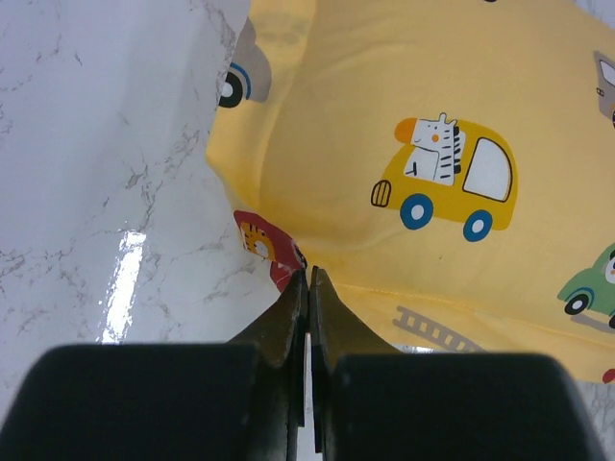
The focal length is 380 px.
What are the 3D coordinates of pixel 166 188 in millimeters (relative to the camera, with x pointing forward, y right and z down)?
(250, -97, -29)

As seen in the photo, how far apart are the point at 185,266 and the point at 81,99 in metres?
0.12

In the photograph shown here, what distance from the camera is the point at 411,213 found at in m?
0.20

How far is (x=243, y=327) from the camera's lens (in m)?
0.26

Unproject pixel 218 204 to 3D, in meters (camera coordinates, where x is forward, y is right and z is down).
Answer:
(0.260, -0.065, -0.019)

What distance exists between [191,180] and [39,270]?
0.11m

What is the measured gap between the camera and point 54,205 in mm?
230

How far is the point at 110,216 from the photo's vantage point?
240 mm

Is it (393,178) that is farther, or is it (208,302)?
(208,302)

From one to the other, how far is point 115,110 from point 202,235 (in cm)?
9.8

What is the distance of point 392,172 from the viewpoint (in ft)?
0.65

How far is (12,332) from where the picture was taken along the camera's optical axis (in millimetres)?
222

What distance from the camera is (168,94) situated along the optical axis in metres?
0.25

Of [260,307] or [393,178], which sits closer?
[393,178]

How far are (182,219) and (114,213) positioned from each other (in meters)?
0.04

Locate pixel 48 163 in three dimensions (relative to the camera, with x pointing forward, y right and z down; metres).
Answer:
(0.230, -0.163, -0.042)

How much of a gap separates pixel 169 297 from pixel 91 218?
70 millimetres

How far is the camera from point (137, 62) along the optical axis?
24.7 cm

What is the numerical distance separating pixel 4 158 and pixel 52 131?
3.1 centimetres

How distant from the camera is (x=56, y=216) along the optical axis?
0.756 ft

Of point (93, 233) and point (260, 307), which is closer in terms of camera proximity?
point (93, 233)
